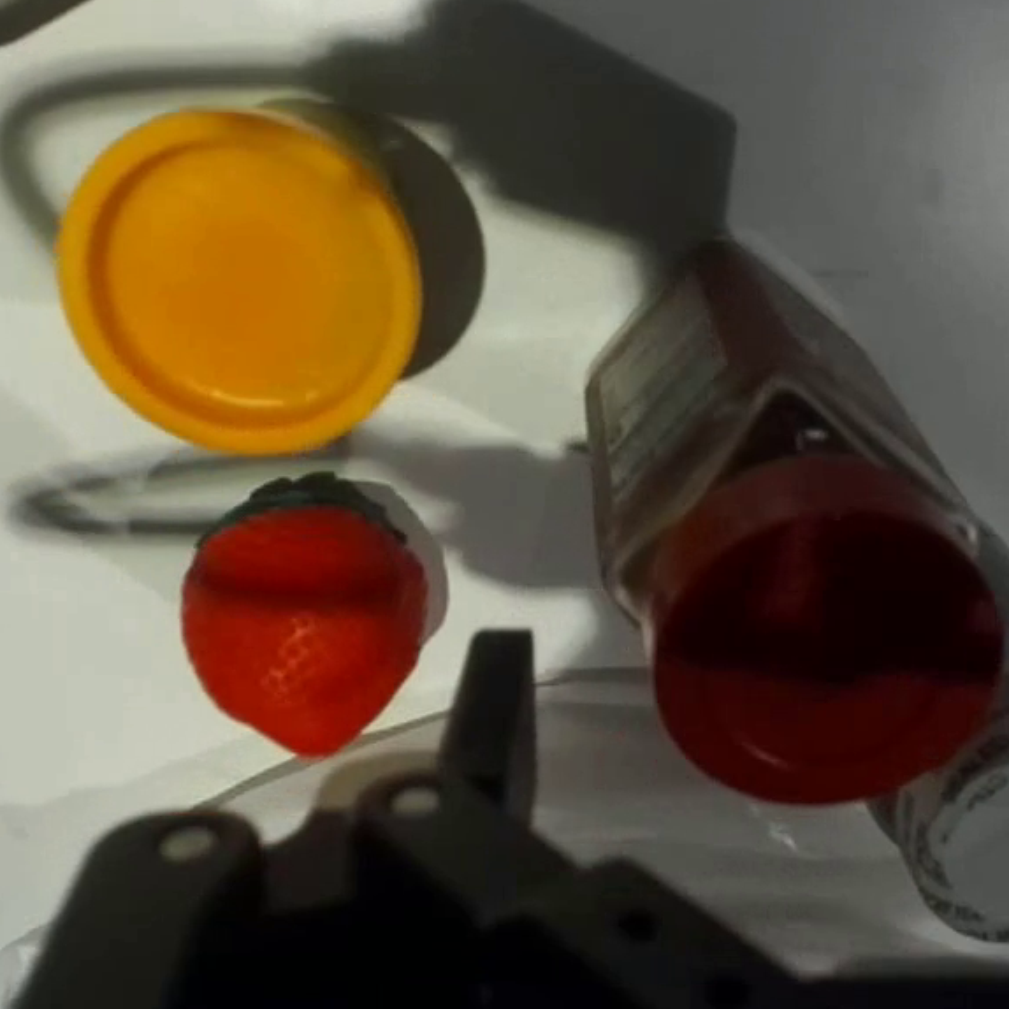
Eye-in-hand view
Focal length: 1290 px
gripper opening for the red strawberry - 0.04 m
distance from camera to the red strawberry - 0.23 m
